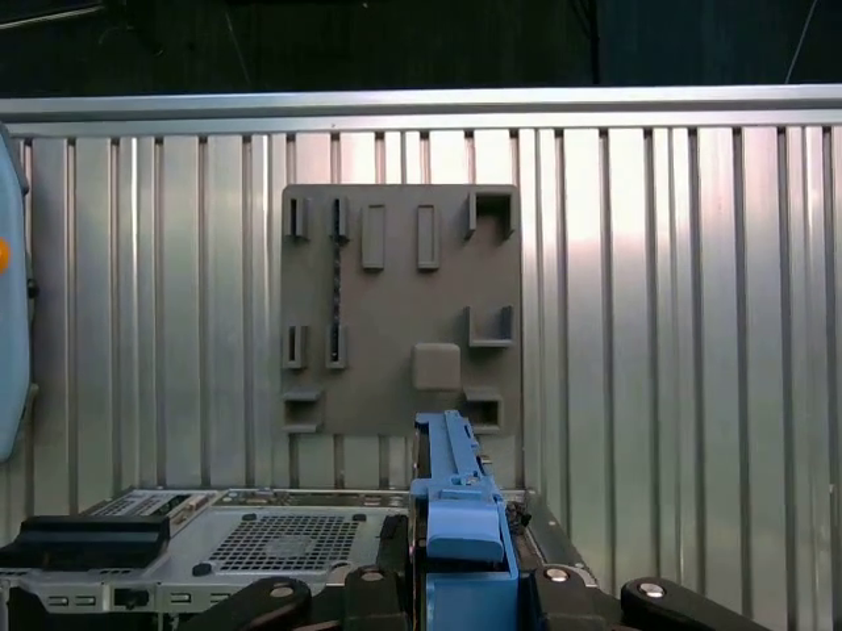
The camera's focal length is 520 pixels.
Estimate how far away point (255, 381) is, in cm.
45.7
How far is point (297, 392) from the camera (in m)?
0.424
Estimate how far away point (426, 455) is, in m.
0.208
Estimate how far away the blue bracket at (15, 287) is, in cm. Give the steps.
Actual span ≈ 23.4 cm
Edges: (15, 158), (15, 439)
Span in the image = 439 - 158 = 281 px
Depth = focal length × actual span / span in the image = 520 × 23.4 / 281 = 43.3 cm
